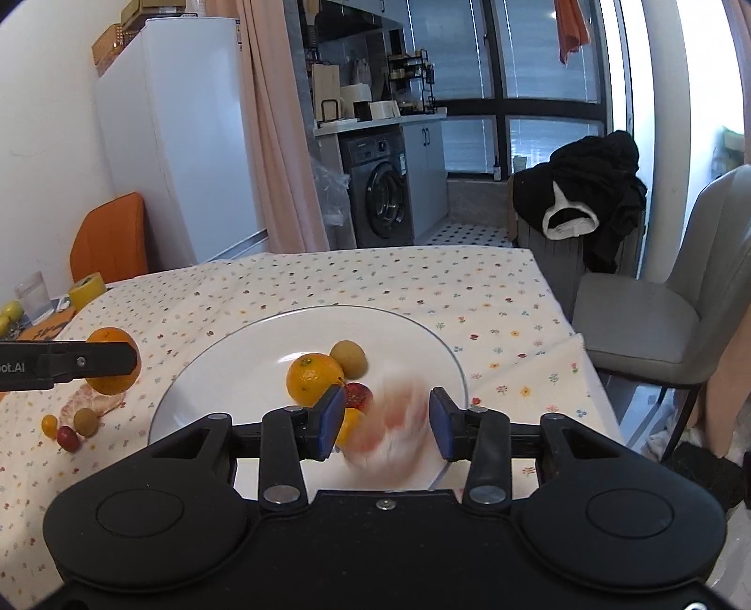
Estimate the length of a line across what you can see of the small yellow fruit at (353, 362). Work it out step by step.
True span ≈ 3.0 cm
Edges: (338, 341), (362, 375)
Span in pixels = √((362 - 338)² + (375 - 341)²) = 42 px
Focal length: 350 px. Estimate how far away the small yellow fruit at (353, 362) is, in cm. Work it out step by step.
Distance = focal length · true span / span in pixels = 350 · 3.0 / 42 = 25.0 cm
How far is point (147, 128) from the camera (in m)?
0.789
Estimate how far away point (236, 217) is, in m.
1.102
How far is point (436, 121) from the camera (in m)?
2.279
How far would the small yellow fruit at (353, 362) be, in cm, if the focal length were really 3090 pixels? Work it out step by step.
Distance = focal length · true span / span in pixels = 3090 · 3.0 / 42 = 220.7 cm
